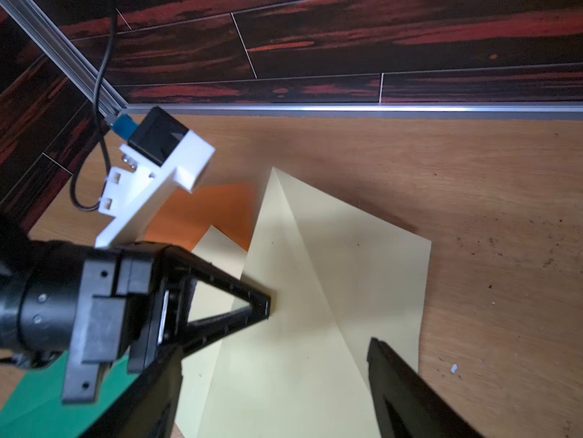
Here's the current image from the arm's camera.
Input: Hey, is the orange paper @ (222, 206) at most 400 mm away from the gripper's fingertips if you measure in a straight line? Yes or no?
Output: yes
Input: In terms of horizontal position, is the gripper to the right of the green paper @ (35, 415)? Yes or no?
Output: yes
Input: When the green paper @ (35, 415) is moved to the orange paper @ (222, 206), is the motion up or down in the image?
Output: up
